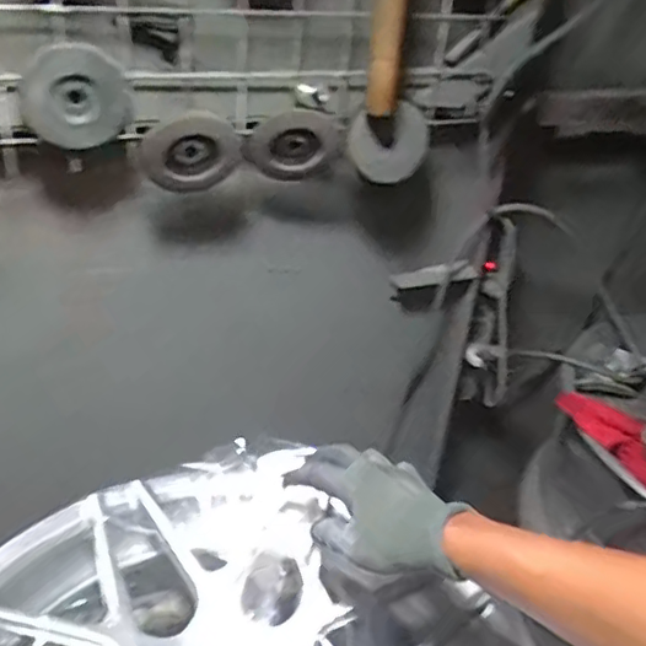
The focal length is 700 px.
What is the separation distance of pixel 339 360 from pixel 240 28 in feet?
1.442

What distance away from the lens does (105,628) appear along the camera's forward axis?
591 millimetres

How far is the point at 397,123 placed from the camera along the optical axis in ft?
2.289

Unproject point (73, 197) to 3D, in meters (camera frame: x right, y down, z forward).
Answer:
(-0.251, -0.126, 0.701)

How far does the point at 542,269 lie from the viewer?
38.16 inches

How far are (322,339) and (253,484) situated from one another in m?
0.241

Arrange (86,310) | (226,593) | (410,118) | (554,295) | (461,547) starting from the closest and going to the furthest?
(461,547)
(226,593)
(410,118)
(86,310)
(554,295)

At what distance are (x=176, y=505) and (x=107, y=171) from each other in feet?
1.112

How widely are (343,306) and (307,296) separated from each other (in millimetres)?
47

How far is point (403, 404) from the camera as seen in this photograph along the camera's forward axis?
0.967 m

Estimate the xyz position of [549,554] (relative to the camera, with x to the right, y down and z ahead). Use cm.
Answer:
(15.1, 15.4, 46.2)

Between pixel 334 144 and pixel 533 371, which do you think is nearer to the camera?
pixel 334 144

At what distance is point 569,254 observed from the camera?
92.0 centimetres

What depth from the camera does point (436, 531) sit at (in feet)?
1.663

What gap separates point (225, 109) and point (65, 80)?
141 mm

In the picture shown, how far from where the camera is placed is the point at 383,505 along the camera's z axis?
0.518m

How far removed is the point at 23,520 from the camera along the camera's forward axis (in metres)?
0.824

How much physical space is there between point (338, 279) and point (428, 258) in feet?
0.370

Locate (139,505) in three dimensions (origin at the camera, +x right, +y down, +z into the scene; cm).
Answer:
(-18.1, 18.0, 68.9)

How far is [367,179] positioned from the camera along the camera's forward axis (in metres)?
0.729

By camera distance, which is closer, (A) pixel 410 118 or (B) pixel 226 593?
(B) pixel 226 593

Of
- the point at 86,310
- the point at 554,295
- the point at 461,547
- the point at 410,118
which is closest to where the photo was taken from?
the point at 461,547

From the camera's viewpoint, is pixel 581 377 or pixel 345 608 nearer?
pixel 345 608
